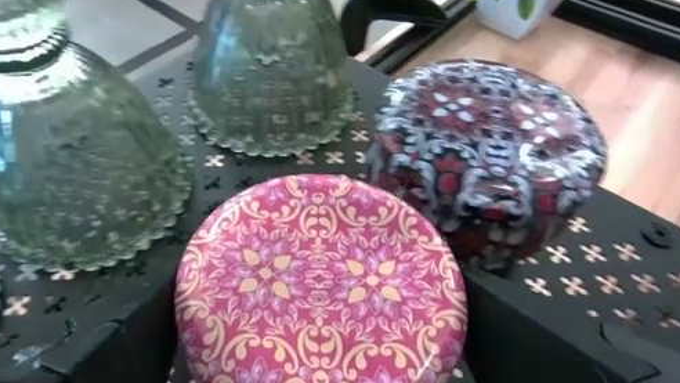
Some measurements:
How far is it from the fingertips to the pink holder at (322, 292)? Use inches.
Answer: 0.7
